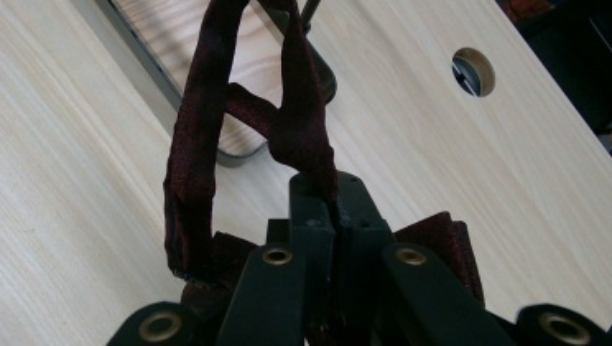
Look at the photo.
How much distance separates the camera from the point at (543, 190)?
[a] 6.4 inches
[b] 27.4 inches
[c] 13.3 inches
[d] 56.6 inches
c
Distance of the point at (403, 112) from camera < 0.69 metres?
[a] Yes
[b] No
a
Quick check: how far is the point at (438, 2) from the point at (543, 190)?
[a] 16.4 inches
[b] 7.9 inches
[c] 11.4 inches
b
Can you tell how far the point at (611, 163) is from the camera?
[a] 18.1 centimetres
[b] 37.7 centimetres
b
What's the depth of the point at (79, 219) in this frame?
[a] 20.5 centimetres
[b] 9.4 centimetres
a
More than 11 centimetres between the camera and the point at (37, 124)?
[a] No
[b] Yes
b
